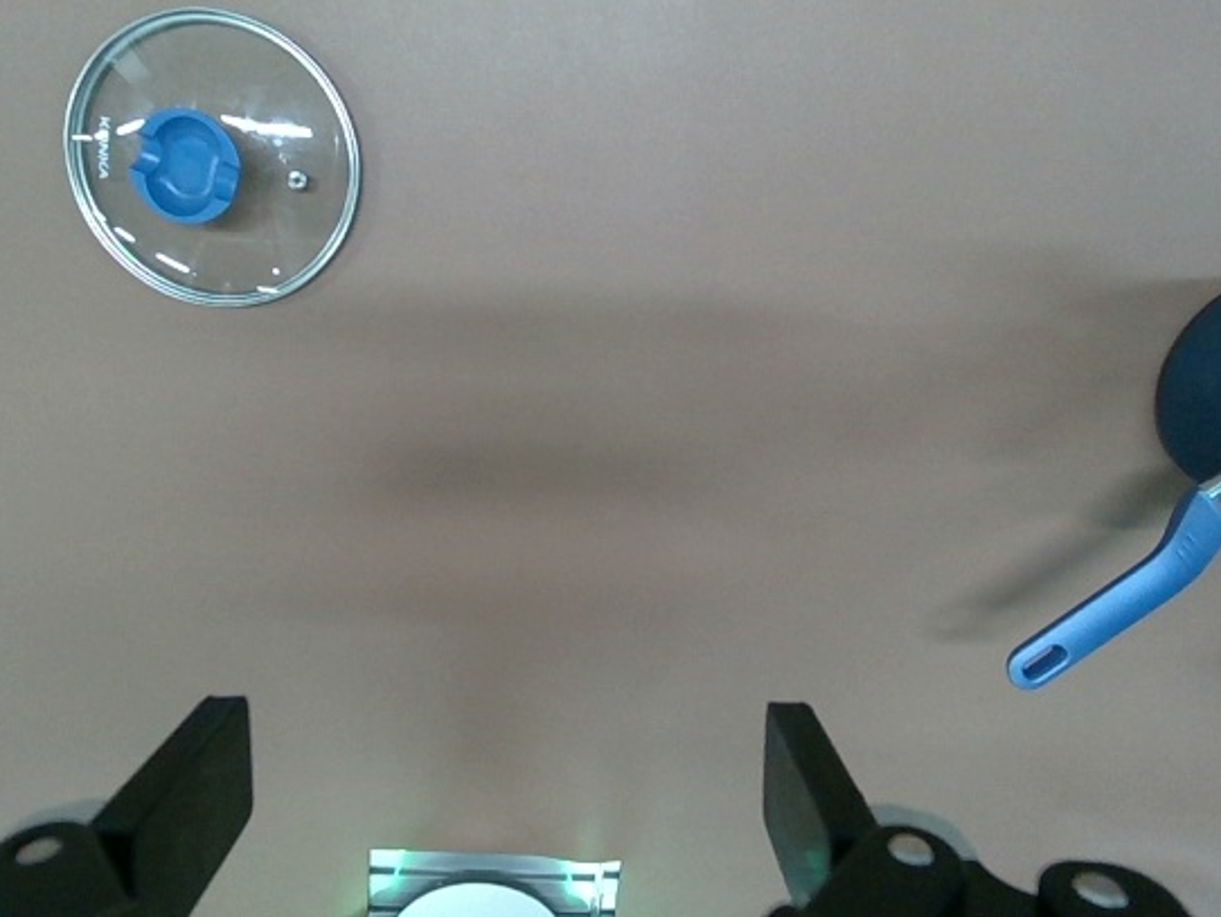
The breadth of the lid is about 17 centimeters.
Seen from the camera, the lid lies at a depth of 48 centimeters.
